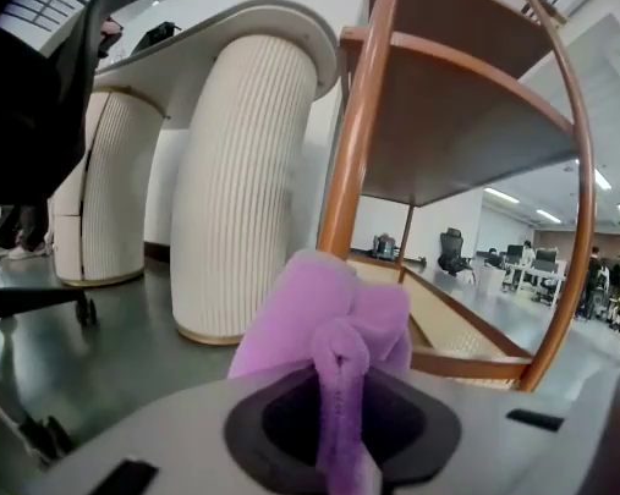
less depth (the spot at pixel 382,216 vs the spot at pixel 224,138) - the spot at pixel 224,138
the spot at pixel 505,241 z distance from camera - 4.00 m
straight-line distance the spot at pixel 435,262 to the spot at pixel 409,254 - 0.56 m
camera-to-spot at pixel 258,202 distance - 0.34 m
